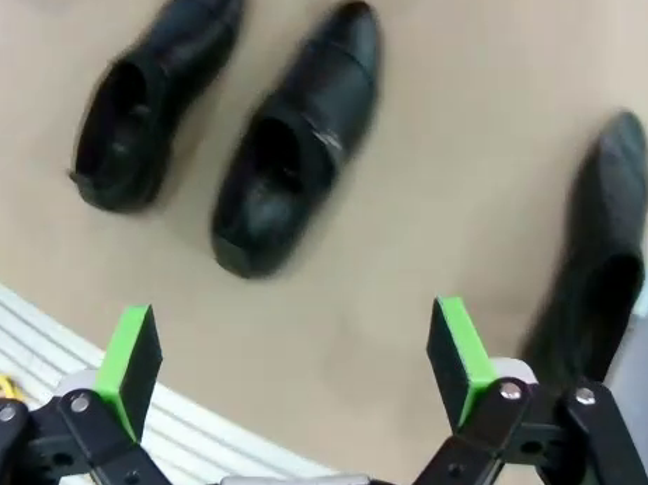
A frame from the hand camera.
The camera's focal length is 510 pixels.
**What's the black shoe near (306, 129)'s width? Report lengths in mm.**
80 mm

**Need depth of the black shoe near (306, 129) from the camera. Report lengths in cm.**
38 cm

